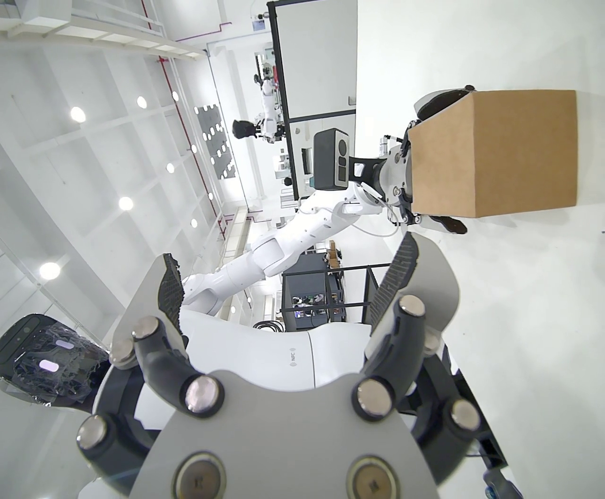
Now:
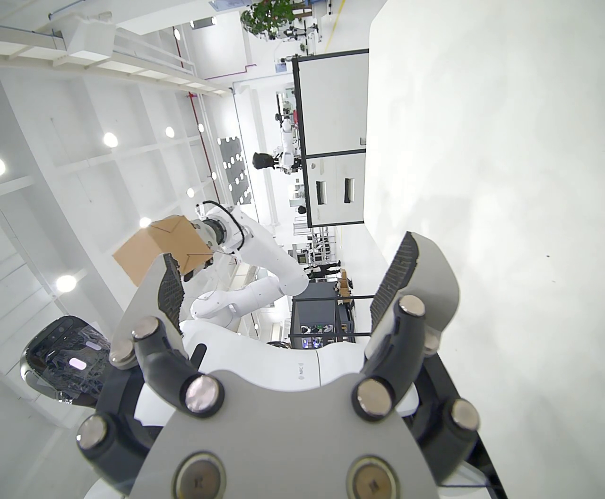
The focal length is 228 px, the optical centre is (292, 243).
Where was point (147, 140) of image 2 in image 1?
[117, 113]
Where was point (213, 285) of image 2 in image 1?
[203, 263]
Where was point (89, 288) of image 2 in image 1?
[75, 274]
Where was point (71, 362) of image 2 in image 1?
[41, 364]
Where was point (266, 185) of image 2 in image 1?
[250, 157]
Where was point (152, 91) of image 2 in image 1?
[118, 57]
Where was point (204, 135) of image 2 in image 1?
[179, 104]
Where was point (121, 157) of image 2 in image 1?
[91, 132]
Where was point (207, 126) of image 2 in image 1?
[182, 94]
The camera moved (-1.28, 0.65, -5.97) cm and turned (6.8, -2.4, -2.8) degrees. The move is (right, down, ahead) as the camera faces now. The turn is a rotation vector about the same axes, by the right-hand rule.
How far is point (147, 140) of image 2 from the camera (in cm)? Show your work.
Same point in image 1: (117, 113)
Lens distortion: too large to triangulate
Depth ~ 465.9 cm
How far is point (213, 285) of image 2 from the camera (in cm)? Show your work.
Same point in image 1: (203, 263)
Lens distortion: small
With the camera's turn undone = (203, 263) rotated by (-6.8, 2.4, 2.8) degrees = (211, 286)
Parallax in x = 211 - 213 = -2 px, too small to triangulate
Depth ~ 629.1 cm
